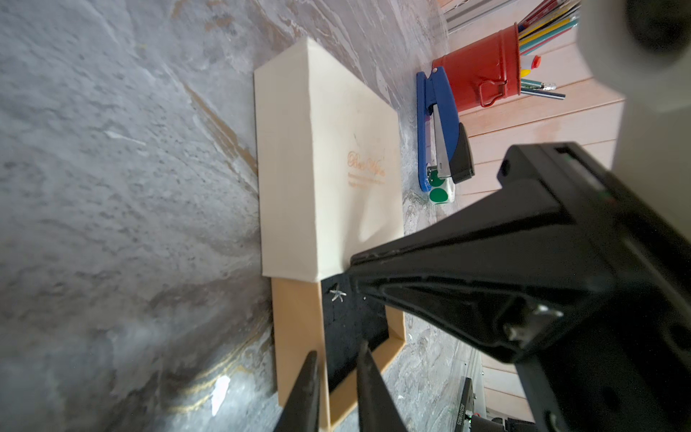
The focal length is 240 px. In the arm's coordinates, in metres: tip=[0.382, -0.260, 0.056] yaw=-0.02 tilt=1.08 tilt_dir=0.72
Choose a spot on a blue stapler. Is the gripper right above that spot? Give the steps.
Blue stapler: at (454, 168)
Going straight down, the gripper lands at: (293, 345)
Gap right in the image ≈ 0.228 m
Gap up in the image ≈ 0.141 m
Image right, in the arm's axes = (cos(yaw), sin(yaw)) = (cos(-0.02), sin(-0.02)) = (1.000, -0.020)
Image up, in the arm's axes = (-sin(yaw), cos(yaw)) = (0.020, 1.000)
Move = gap right × image right + gap up × image up = 0.228 × (1.000, -0.020) + 0.141 × (0.020, 1.000) = (0.231, 0.136) m
New position = tip + move = (0.382, -0.260) + (0.231, 0.136) = (0.613, -0.124) m
Length of the move = √(0.231² + 0.136²) = 0.268 m
Lined up (within 0.02 m)? 0.268 ≥ 0.02, so no
